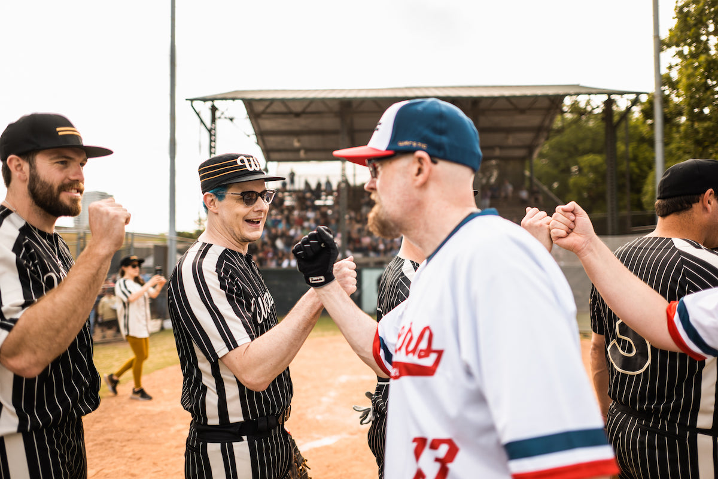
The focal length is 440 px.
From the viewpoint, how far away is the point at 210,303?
7.47 feet

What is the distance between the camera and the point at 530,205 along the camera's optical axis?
27.7 metres

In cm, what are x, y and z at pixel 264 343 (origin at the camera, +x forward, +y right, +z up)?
(216, -46, -51)

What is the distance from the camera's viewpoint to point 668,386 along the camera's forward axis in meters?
2.31

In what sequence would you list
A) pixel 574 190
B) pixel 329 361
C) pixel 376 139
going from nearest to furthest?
pixel 376 139 → pixel 329 361 → pixel 574 190

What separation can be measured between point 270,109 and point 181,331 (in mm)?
20779

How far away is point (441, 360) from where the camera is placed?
1216 millimetres

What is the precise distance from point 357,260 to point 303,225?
6.41 meters

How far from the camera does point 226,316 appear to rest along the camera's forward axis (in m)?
2.24

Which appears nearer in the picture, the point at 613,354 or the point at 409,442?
the point at 409,442

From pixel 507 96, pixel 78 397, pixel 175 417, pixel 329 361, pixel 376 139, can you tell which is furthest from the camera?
pixel 507 96

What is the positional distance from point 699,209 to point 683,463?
4.46 ft

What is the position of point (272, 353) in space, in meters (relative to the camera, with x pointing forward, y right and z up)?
(2.14, -0.42, -0.55)

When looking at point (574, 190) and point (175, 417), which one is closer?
point (175, 417)

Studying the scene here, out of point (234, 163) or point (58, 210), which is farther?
point (234, 163)

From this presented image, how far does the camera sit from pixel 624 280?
2088 millimetres

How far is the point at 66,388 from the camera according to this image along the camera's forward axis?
7.04 ft

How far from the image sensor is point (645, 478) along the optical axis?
2391mm

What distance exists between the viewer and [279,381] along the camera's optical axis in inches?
99.3

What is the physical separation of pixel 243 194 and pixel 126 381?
7833mm

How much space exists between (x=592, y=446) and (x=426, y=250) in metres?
0.76

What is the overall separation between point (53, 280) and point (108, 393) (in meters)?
7.03

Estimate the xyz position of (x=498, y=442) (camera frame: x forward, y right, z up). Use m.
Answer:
(1.17, 0.37, -0.54)
